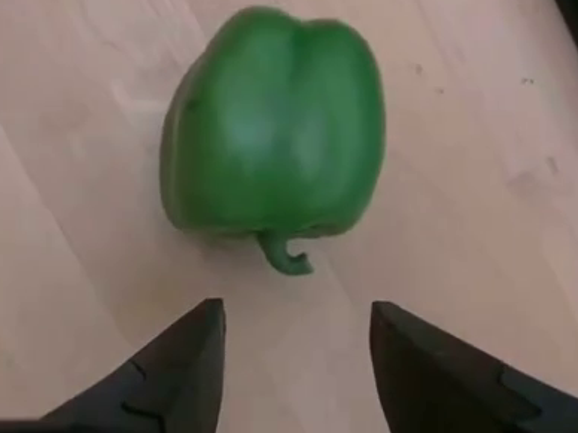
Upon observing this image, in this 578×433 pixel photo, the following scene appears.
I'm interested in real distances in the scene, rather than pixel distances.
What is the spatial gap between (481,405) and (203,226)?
0.361ft

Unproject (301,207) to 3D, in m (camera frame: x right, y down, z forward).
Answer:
(0.004, -0.003, 0.149)

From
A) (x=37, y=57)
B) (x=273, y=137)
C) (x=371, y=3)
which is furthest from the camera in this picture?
(x=371, y=3)

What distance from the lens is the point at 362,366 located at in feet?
0.723

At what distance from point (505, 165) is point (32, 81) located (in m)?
0.216

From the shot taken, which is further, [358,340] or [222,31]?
[358,340]

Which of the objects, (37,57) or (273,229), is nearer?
(273,229)

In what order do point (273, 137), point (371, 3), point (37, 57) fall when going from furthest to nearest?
point (371, 3) > point (37, 57) > point (273, 137)

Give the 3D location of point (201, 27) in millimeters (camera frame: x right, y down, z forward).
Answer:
(-38, -82, 212)

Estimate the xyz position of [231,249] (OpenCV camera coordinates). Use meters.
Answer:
(-0.026, 0.015, 0.211)

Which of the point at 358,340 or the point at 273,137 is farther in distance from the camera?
the point at 358,340

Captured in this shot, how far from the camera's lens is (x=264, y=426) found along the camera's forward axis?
0.693 feet

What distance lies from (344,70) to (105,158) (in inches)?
4.33

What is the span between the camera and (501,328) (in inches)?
9.19

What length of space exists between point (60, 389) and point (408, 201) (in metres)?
0.175

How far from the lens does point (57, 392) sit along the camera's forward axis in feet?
0.641

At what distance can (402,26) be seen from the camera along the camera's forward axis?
229mm

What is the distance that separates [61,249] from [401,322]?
0.516 ft

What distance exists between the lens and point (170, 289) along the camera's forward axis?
0.675 feet

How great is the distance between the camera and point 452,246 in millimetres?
230

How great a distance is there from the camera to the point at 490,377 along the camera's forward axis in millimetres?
71

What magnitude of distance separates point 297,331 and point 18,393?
0.122m

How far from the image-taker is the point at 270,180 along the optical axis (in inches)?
5.73
